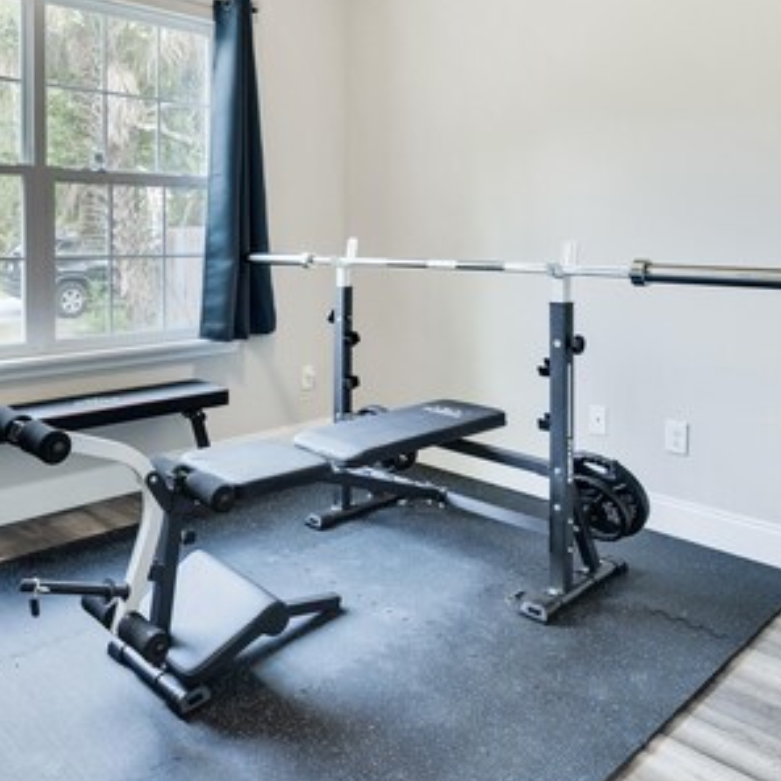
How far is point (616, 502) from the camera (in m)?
2.48
